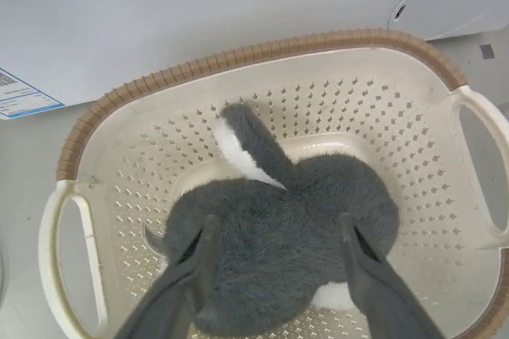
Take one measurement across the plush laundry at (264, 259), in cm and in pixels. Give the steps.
Actual span ≈ 17.5 cm
Edge pixels: (225, 337), (318, 156)
Span in the image = √((318 − 225)² + (337 − 156)²) = 203 px
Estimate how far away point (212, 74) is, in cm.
22.3
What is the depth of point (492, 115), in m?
0.20
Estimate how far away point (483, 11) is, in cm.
28.4
